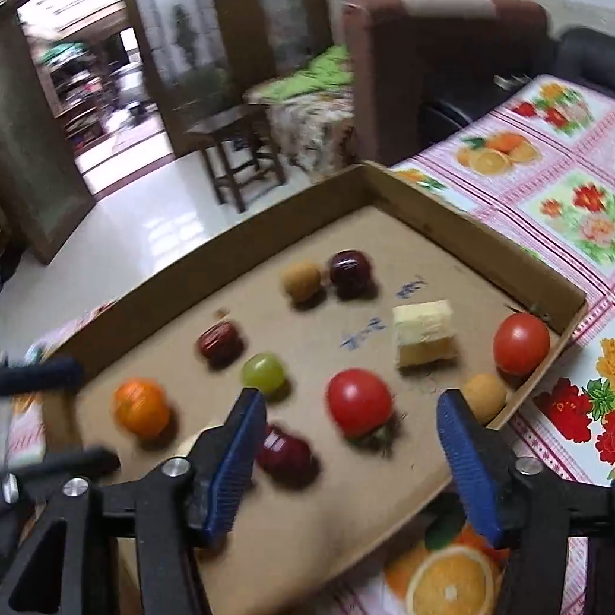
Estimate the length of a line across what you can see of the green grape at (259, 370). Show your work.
Actual size: about 2.4 cm
Edges: (244, 363), (284, 381)
Apparent size = sqrt((284 - 244)^2 + (381 - 363)^2) = 44 px
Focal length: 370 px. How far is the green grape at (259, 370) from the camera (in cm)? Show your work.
Distance from the camera = focal length * actual size / apparent size = 370 * 2.4 / 44 = 20.2 cm
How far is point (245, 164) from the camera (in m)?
1.96
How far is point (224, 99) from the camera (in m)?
2.56
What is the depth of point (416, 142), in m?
1.31
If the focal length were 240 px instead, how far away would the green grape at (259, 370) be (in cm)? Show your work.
Distance from the camera = focal length * actual size / apparent size = 240 * 2.4 / 44 = 13.1 cm
